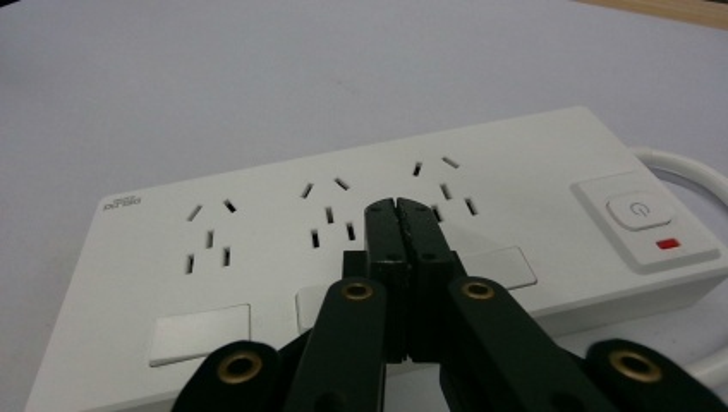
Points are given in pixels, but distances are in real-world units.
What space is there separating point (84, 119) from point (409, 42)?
0.21 meters

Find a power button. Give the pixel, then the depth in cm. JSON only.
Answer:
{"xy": [637, 210], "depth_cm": 12.3}

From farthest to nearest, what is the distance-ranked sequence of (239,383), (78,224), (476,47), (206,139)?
(476,47) → (206,139) → (78,224) → (239,383)

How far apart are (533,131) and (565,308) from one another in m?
0.08

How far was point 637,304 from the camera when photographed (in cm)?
11.7

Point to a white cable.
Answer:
(687, 167)

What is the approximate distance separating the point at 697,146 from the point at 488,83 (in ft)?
0.35

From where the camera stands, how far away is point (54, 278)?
15.5 cm

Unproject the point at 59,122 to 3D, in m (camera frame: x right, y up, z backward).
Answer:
(-0.189, 0.052, -0.230)

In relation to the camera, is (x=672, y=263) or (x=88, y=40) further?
(x=88, y=40)

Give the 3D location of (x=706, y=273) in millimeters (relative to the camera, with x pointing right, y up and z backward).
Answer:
(103, -20, -111)

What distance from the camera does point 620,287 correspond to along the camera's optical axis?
4.31 inches

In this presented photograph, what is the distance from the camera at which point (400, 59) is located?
0.804 feet

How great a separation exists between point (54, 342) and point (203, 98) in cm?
16.3

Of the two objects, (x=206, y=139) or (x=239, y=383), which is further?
(x=206, y=139)

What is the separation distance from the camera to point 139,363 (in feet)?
0.35

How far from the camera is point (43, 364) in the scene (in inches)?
4.30

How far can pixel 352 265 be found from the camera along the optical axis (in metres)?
0.09

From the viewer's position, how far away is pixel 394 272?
76mm
